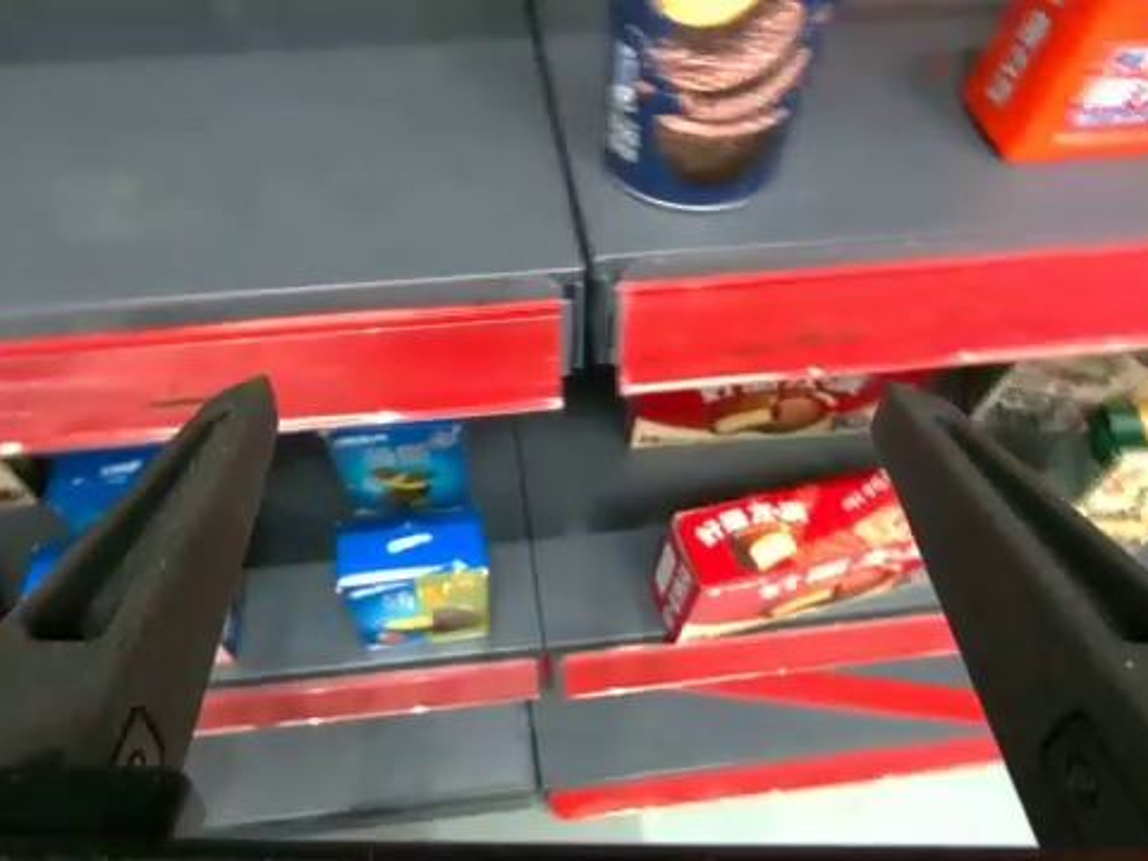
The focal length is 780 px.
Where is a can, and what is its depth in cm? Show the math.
Position in the image: (706, 56)
Endpoints: (608, 105), (797, 105)
Span in the image = 797 - 608 = 189 px
True span ≈ 6.8 cm
Distance from the camera = focal length × true span / span in the image = 780 × 6.8 / 189 = 28.1 cm
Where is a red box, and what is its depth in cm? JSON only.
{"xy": [771, 553], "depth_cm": 54.9}
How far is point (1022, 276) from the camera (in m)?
0.293
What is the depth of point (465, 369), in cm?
28.7
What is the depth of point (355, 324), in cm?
27.1
